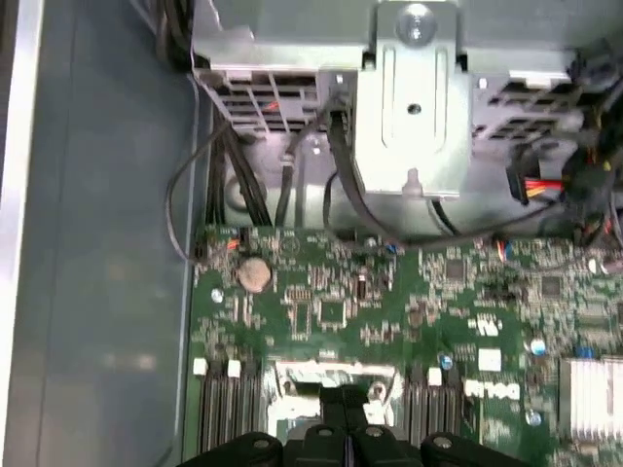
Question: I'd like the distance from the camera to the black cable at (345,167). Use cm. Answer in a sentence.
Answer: The black cable at (345,167) appears at a camera distance of 16.8 centimetres.

